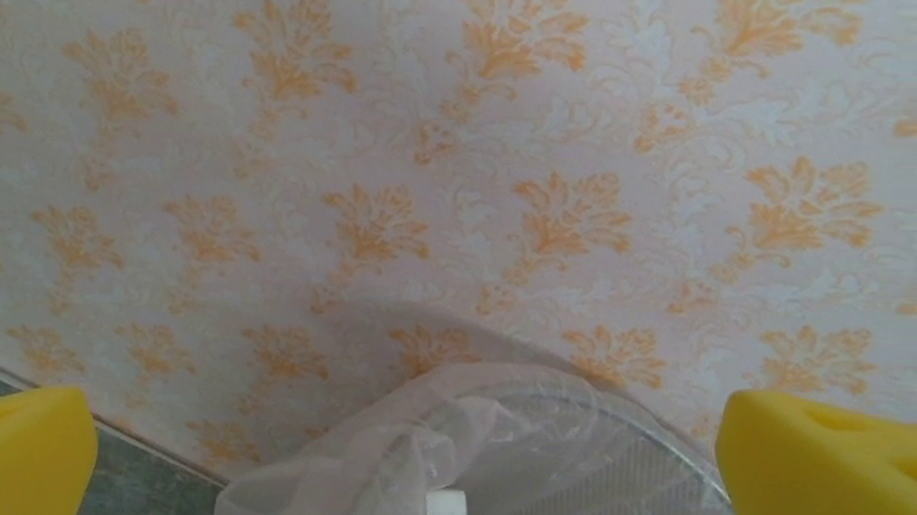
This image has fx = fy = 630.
The white cap seen at column 447, row 509 is positioned to the gripper's right.
Relative to where the jaws point in the wrist view, the white cap seen at column 447, row 509 is 7 inches down.
Projected onto the approach axis, the distance from the fingertips to the white cap seen at column 447, row 509 comes to 5 inches.
